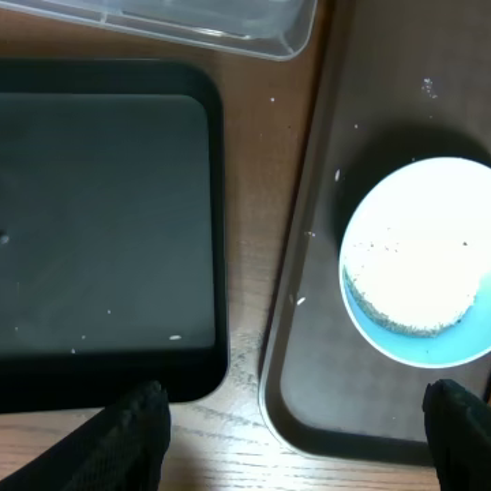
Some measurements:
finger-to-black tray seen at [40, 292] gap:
23 centimetres
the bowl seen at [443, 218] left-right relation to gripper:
right
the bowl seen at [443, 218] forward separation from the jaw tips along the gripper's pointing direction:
19 centimetres
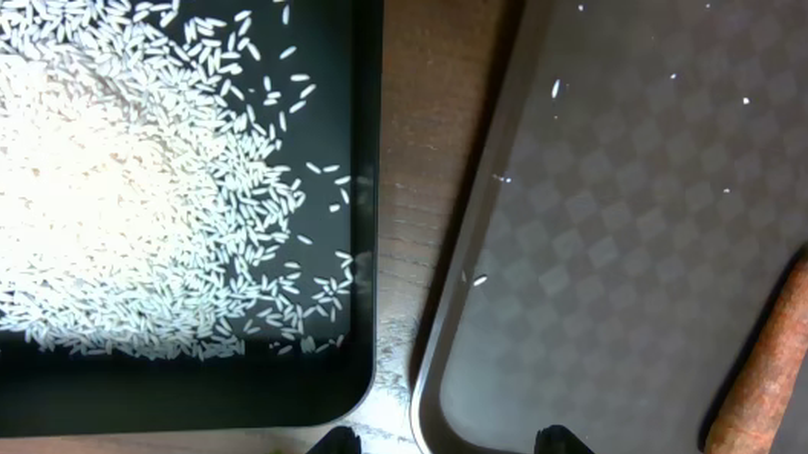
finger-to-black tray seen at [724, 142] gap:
20 centimetres
